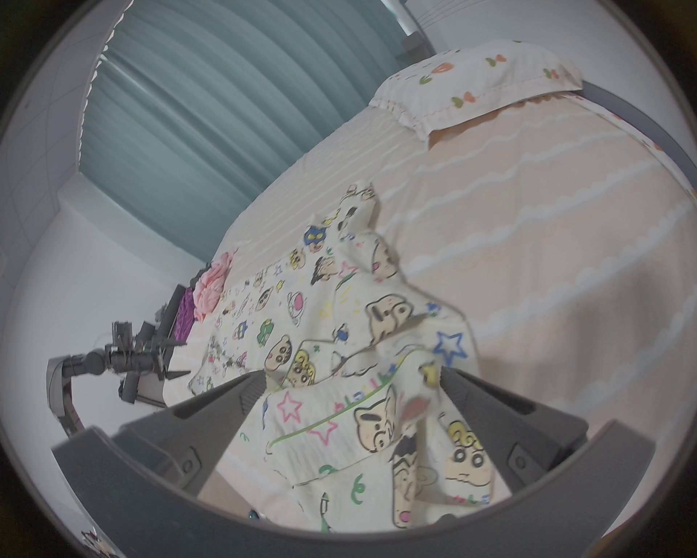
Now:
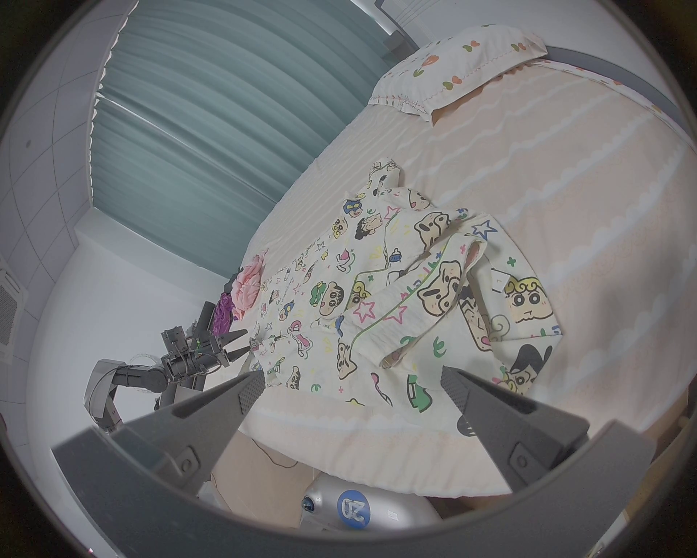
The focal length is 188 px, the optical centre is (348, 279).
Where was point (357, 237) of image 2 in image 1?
[312, 281]
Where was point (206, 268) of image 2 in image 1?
[182, 249]
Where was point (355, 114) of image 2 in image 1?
[354, 113]
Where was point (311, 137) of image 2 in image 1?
[304, 129]
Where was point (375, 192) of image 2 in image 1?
[339, 226]
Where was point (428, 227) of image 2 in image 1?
[382, 316]
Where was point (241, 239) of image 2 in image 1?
[220, 224]
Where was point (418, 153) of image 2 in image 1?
[403, 183]
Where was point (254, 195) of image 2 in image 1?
[238, 181]
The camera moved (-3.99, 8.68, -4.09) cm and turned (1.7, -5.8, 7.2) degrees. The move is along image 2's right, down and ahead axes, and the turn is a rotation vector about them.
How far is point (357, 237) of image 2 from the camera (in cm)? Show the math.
Match in image 1: (312, 281)
Lens distortion: small
With the camera's turn undone = (312, 281) rotated by (-1.7, 5.8, -7.2) degrees = (332, 290)
Parallax in y = 290 - 237 = 53 px
Pixels from centre = 290 - 279 = 11 px
Depth = (focal length * move down - pixels from centre * move ahead) / parallax = (188 * 8.68 - 11 * (-4.09)) / 53 = (1631.84 - (-44.99)) / 53 = 1676.83 / 53 = 31.6 cm
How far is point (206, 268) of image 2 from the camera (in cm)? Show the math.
Match in image 1: (182, 249)
Lens distortion: too large to triangulate
Estimated depth ≈ 245.7 cm
